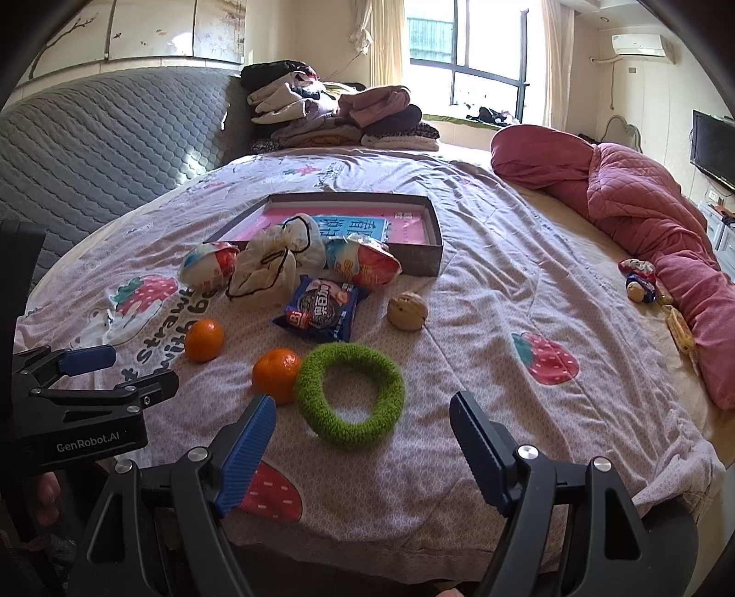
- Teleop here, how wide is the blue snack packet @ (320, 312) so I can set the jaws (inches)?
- My estimate is 2.2 in.
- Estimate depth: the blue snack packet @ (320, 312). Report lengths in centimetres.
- Depth: 23.0 cm.
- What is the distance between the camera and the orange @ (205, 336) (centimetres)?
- The orange @ (205, 336) sits about 20.8 cm away.
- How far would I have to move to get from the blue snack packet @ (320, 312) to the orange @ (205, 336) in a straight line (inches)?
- About 4.0 in.
